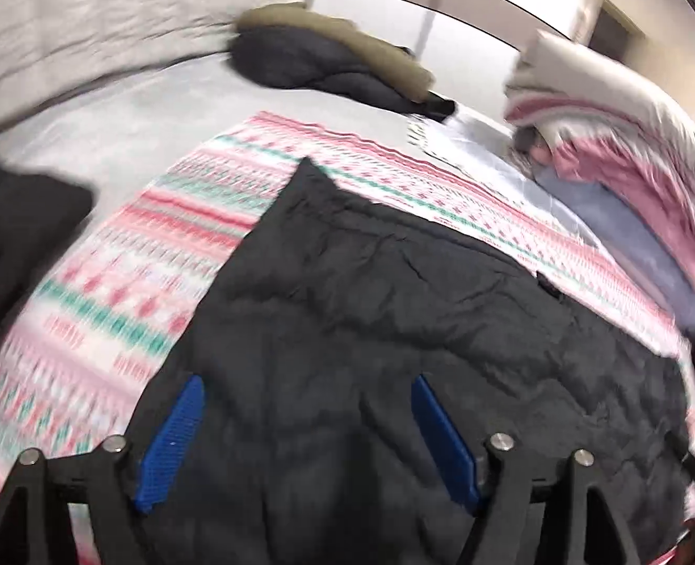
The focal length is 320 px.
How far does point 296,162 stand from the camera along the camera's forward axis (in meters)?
0.406

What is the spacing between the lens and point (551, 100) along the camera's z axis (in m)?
0.510

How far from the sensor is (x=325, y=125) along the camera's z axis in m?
0.534

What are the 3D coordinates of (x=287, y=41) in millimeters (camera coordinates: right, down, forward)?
(-121, -578, 604)

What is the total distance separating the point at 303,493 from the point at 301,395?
0.058 m

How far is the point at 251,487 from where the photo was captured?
13.4 centimetres

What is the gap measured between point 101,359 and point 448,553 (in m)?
0.249

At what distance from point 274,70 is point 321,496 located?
2.532 ft

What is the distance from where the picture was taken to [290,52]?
60.3cm

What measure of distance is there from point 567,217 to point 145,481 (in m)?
0.784

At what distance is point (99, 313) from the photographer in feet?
0.607

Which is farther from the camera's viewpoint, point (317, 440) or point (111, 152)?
point (111, 152)

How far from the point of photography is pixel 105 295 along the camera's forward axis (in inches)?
7.73

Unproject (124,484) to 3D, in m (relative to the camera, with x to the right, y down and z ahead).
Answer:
(-0.051, 0.048, 0.051)

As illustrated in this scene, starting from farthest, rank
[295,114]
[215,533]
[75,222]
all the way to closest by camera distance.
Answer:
[295,114], [75,222], [215,533]

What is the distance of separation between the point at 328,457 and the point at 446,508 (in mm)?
79

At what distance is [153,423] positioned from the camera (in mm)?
73

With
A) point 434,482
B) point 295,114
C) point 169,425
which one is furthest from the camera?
point 295,114

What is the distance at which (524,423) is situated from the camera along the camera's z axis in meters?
0.203

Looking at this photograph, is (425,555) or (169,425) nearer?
(169,425)

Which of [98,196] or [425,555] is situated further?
[98,196]

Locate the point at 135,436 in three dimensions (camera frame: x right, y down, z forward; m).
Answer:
(-0.056, 0.041, 0.066)

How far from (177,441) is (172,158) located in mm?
381
